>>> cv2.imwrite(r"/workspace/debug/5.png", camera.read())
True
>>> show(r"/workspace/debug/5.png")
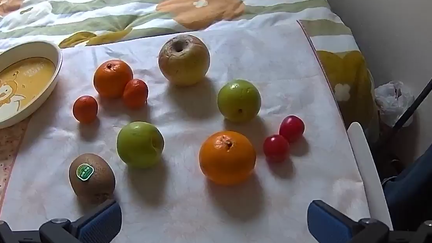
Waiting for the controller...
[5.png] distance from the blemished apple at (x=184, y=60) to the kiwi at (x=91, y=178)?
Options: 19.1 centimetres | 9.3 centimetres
19.1 centimetres

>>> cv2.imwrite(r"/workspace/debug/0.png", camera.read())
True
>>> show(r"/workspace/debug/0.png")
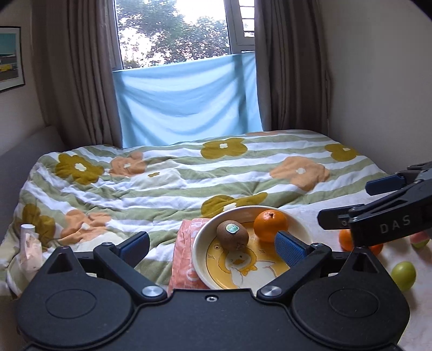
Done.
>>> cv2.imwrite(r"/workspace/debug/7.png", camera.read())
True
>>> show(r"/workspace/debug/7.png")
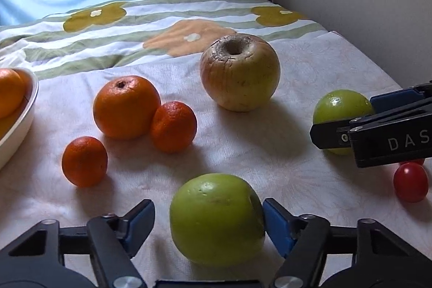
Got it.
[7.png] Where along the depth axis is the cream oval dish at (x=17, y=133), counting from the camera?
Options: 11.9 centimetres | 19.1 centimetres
19.1 centimetres

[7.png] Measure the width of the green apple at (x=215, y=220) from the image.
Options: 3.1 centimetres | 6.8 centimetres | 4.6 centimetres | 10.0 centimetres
4.6 centimetres

